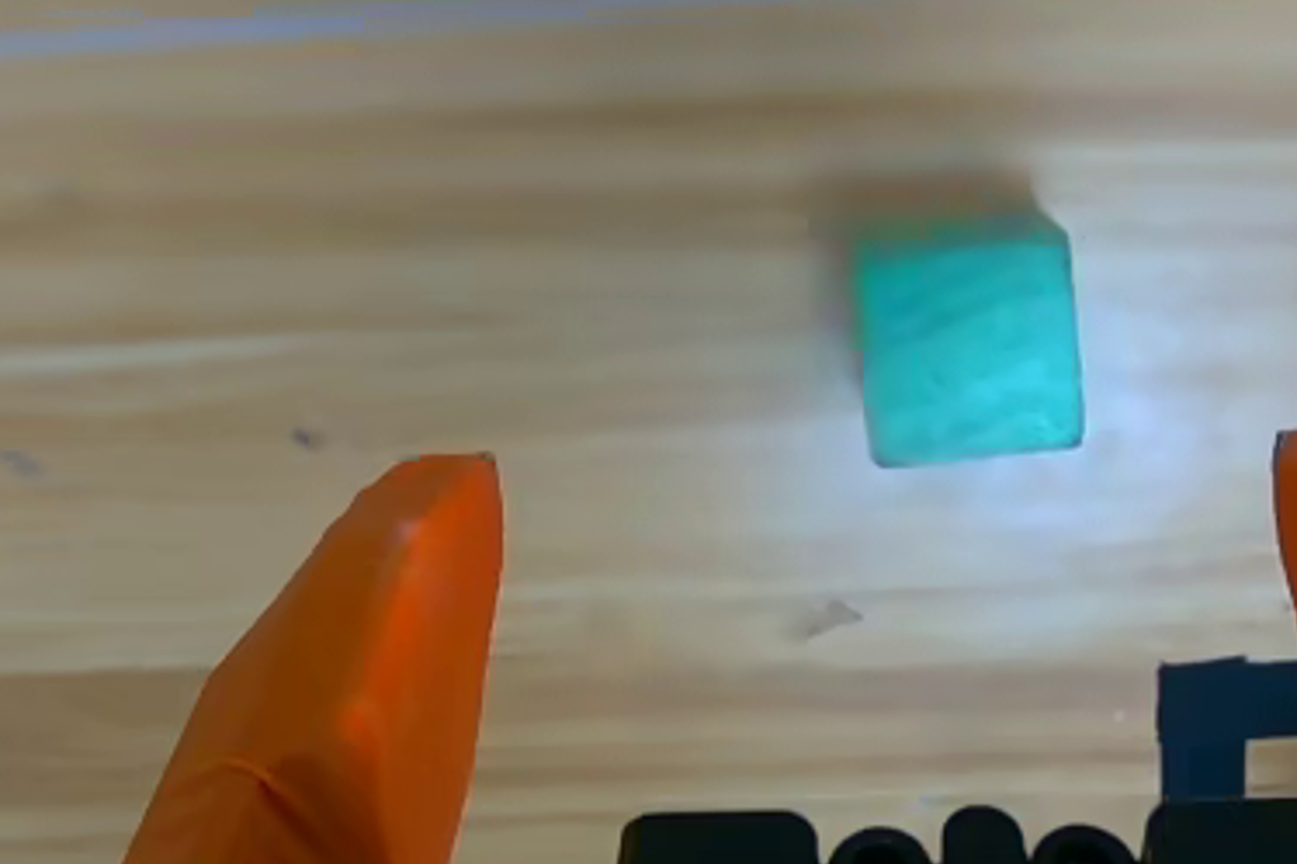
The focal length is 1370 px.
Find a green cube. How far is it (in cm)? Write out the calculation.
Location: (962, 345)
Endpoints: (862, 349), (1076, 330)
Span in pixels = √((1076 - 862)² + (349 - 330)²) = 215 px
Actual span ≈ 3.9 cm
Depth = focal length · actual span / span in pixels = 1370 · 3.9 / 215 = 24.9 cm
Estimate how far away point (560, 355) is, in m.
0.295
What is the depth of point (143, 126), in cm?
28.4
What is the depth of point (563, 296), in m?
0.292
